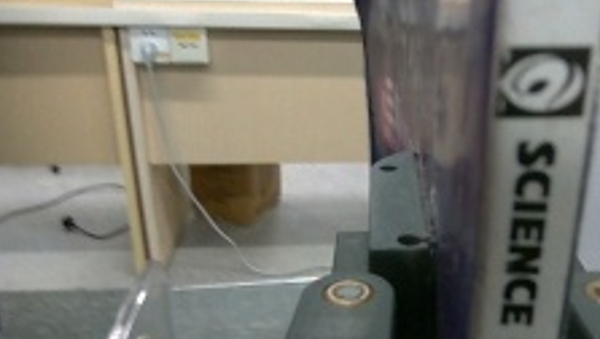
The camera's distance to the magazine at (x=526, y=170) comes out to 5 centimetres.
The camera's distance to the spot at (x=308, y=143) comes out to 150 centimetres.
The camera depth at the spot at (x=423, y=286) is 8 centimetres.
The spot at (x=49, y=267) appears at a camera distance of 172 centimetres.
As the crow flies, the spot at (x=4, y=52) to the magazine at (x=526, y=170) is 153 centimetres.
Looking through the camera, the spot at (x=14, y=33) is about 138 centimetres away.
The spot at (x=302, y=143) has a depth from the camera of 150 centimetres.
Relative to the camera, the spot at (x=33, y=117) sits at a depth of 148 centimetres.
